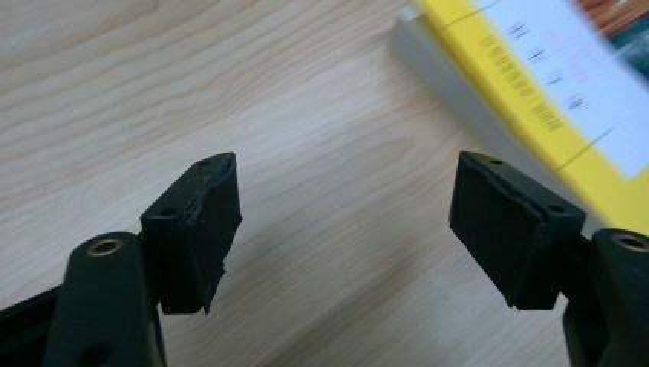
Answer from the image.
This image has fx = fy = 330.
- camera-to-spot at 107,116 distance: 5 inches
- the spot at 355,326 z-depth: 4 inches
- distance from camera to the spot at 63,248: 4 inches
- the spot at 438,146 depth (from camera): 5 inches
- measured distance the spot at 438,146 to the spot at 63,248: 6 inches
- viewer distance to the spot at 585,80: 5 inches
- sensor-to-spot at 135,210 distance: 5 inches
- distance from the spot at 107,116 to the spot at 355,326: 5 inches
